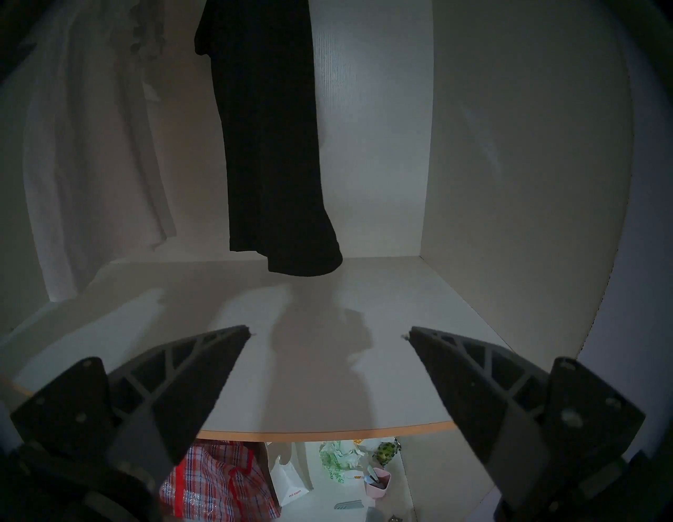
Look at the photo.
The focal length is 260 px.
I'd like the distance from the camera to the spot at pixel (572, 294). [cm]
around 26.6 cm
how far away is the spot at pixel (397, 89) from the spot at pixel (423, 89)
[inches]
around 2.7 in
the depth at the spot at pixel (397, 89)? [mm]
around 591 mm
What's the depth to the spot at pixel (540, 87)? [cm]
around 28.0 cm
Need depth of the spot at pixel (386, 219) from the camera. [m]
around 0.716 m
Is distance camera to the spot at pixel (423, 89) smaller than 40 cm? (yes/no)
no
